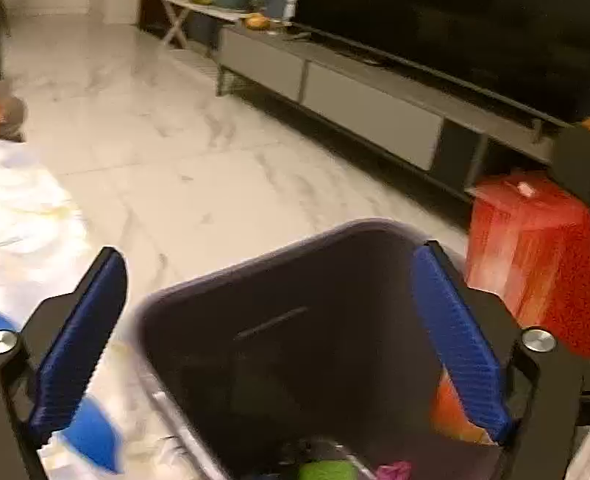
(1) Between pixel column 194, row 60 and pixel column 95, row 113, which is nearer the lens?
Solution: pixel column 95, row 113
(2) How far into the scene is pixel column 282, row 339, counting from the camera?
Solution: 0.3 metres
(3) Does pixel column 215, row 108 sit beyond the 4 metres mark from the camera? Reply YES or NO.
Solution: NO
(4) Next, the distance between pixel column 421, row 186 and pixel column 215, row 108.
Solution: 1.0 metres
(5) Let me check the distance from pixel column 194, row 60 to pixel column 95, row 113.
Solution: 1.2 metres
(6) Camera distance of pixel column 41, row 195?
Solution: 0.3 metres
(7) Is pixel column 489, row 421 or is pixel column 421, row 186 the farther one from the camera?
Solution: pixel column 421, row 186
